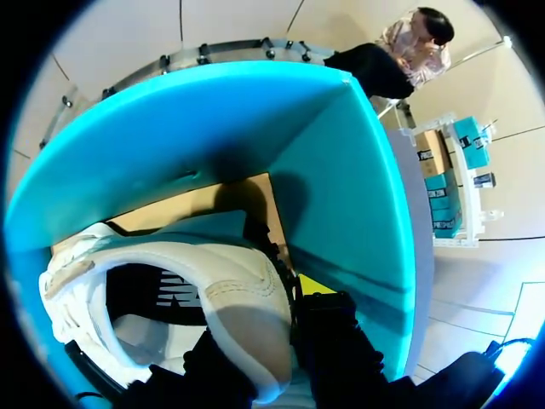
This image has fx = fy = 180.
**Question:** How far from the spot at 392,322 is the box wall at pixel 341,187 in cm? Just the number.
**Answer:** 7.0

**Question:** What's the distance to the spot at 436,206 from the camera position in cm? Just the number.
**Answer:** 87.3

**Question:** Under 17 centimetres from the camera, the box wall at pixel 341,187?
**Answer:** yep

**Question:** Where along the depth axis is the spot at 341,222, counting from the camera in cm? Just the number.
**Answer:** 8.5

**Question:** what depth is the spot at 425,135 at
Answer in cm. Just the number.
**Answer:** 77.9

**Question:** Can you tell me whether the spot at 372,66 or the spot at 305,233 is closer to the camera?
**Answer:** spot at 305,233

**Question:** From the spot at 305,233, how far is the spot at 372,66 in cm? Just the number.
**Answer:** 99.1

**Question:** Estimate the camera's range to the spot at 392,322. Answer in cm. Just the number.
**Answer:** 6.1

